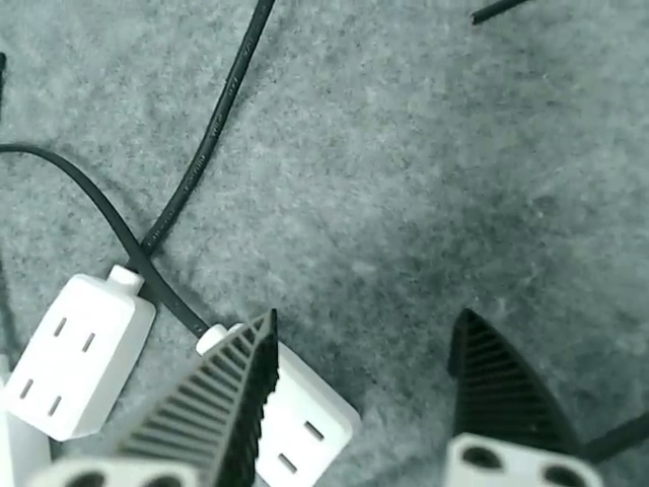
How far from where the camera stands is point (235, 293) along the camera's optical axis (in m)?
0.165

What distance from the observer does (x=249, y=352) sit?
0.104 m

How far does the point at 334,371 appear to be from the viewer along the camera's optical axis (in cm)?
15.5

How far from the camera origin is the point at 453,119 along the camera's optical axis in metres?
0.160

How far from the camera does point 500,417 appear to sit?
83mm

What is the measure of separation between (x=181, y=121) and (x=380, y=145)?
78 mm

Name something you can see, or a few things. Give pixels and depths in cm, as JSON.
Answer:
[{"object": "white outlet socket", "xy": [299, 421], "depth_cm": 13.3}]

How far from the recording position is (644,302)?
0.460ft

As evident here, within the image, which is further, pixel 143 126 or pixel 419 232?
pixel 143 126

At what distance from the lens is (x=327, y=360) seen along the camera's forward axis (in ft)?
0.511

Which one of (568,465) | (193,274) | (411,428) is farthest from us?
(193,274)

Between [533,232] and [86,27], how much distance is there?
0.194 meters

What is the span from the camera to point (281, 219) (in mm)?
166

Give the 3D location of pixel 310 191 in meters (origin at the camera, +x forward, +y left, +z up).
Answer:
(0.165, 0.004, 0.019)

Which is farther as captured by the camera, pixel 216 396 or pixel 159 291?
pixel 159 291

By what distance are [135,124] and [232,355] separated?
0.119 meters

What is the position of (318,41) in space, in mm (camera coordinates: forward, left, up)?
(173, 1, 77)

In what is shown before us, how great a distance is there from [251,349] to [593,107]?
0.135 metres
